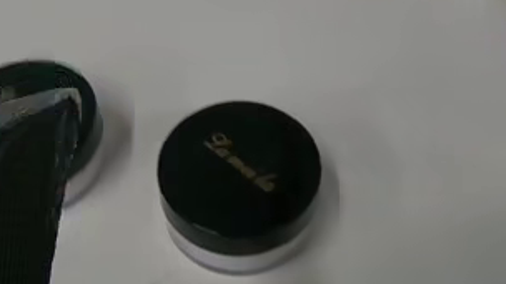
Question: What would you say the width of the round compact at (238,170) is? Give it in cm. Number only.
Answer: 4.9

